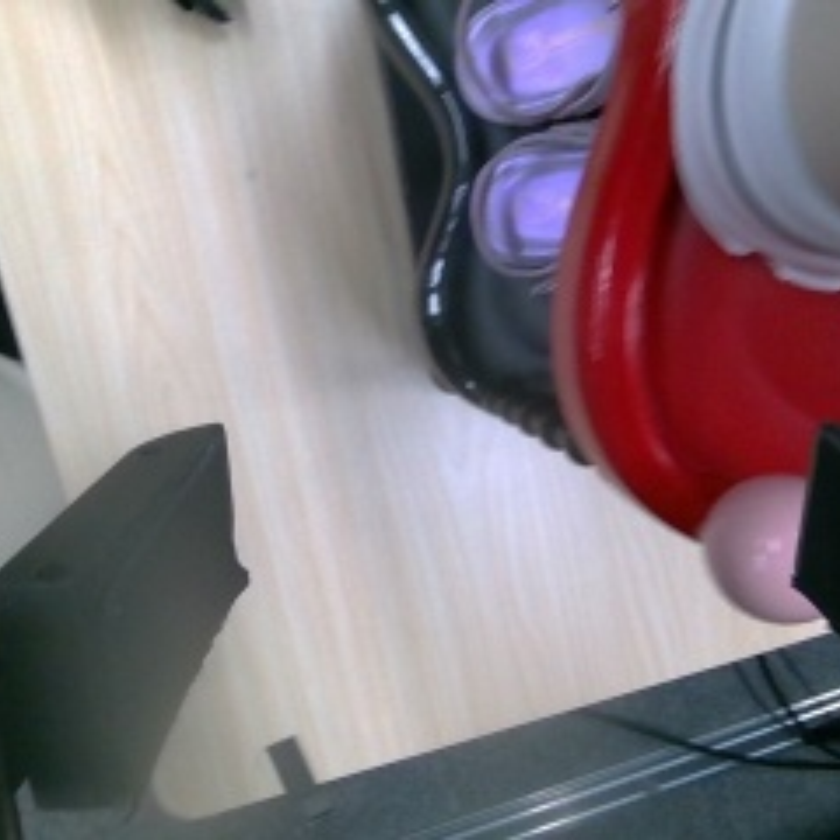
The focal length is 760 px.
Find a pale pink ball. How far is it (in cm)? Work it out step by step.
Location: (757, 544)
Edge pixels: (750, 481), (761, 617)
Size in pixels = √((761 − 750)² + (617 − 481)²) = 136 px
True size ≈ 2.8 cm
Depth = focal length × true size ÷ size in pixels = 760 × 2.8 ÷ 136 = 15.6 cm
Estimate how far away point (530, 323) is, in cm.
37.4
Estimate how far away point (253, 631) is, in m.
0.492
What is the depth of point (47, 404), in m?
0.448
